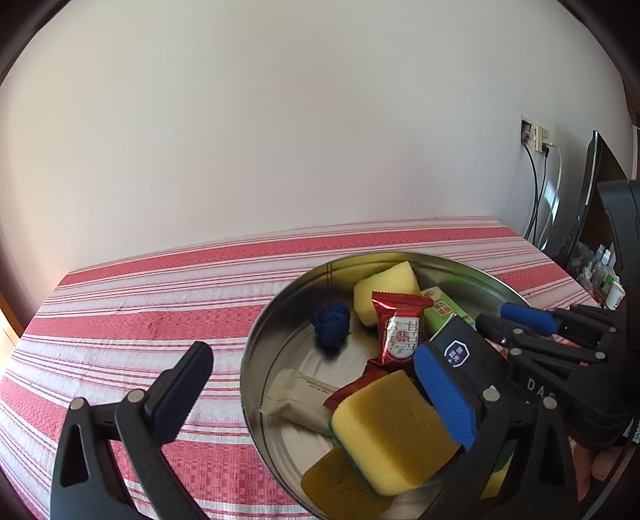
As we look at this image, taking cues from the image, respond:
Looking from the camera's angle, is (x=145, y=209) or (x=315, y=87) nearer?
(x=315, y=87)

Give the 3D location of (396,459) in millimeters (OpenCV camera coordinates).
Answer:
(42, 94, 94)

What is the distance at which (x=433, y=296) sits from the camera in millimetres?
239

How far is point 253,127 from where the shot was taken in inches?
13.73

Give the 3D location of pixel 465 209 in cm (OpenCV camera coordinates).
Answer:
(37.7, -16.3, 50.8)

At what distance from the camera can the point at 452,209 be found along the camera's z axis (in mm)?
502

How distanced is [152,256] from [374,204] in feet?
1.536

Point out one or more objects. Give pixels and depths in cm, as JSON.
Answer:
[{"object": "green backing", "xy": [354, 460], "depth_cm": 10.8}, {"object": "red snack packet", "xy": [400, 332], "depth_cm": 18.9}, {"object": "red-and-white striped tablecloth", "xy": [140, 304], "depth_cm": 30.1}, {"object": "white packet", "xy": [300, 396], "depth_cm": 16.8}, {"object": "blue knotted ball", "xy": [332, 328], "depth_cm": 21.7}, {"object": "round metal tray", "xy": [256, 340], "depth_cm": 17.6}]

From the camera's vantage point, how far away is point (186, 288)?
1.081 ft

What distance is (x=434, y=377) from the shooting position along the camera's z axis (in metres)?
0.084

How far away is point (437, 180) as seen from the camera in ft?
1.492

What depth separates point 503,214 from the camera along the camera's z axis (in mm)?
532

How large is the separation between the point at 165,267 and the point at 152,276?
0.101 ft

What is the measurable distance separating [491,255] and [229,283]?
17.93 inches

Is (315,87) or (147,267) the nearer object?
(315,87)

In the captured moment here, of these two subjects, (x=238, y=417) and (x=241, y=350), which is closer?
(x=238, y=417)

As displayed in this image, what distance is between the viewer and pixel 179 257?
1.341ft

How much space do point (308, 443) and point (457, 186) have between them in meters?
0.570
